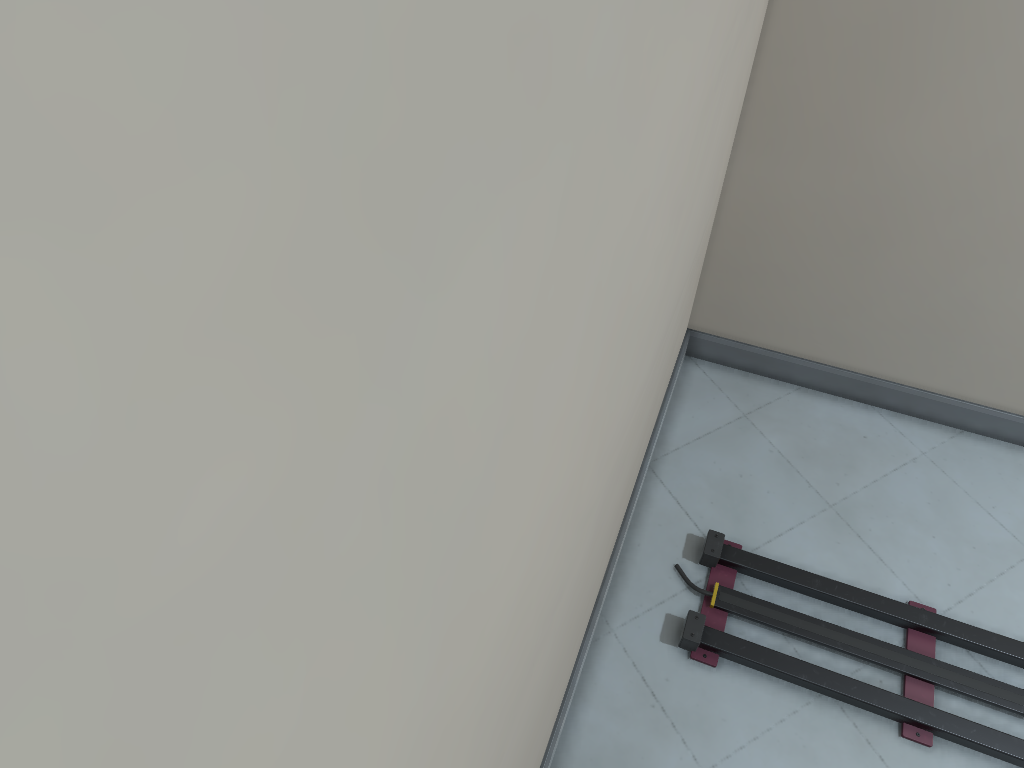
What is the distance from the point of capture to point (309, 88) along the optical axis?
0.469 feet

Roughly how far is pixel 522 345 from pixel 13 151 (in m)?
0.277

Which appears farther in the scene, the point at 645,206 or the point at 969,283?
the point at 969,283

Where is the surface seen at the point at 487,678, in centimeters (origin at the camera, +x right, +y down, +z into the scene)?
(-1.8, 21.7, 54.0)

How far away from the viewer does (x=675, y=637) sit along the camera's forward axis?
5.485 ft

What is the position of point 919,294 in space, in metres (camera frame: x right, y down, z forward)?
(0.996, -0.219, 1.789)

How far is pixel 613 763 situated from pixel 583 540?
81.1cm

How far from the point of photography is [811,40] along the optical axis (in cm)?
146.4

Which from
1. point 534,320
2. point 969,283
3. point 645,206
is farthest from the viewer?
point 969,283

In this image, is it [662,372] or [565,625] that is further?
[662,372]

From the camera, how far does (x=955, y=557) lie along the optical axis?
5.871 ft

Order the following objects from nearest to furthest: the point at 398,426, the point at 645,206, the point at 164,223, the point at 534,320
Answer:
1. the point at 164,223
2. the point at 398,426
3. the point at 534,320
4. the point at 645,206

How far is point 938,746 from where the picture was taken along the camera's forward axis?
1.521 meters

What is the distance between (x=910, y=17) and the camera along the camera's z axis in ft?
4.502

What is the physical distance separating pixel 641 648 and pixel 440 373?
155.5 centimetres

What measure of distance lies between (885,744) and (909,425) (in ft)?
2.903

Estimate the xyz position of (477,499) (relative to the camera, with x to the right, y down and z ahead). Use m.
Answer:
(-0.017, 0.057, 0.361)

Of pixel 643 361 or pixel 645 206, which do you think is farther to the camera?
pixel 643 361

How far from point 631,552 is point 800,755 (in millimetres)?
549

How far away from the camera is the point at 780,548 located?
71.26 inches

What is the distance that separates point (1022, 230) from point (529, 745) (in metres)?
1.474

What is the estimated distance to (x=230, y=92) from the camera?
0.404ft

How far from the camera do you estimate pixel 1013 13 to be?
1.309 meters
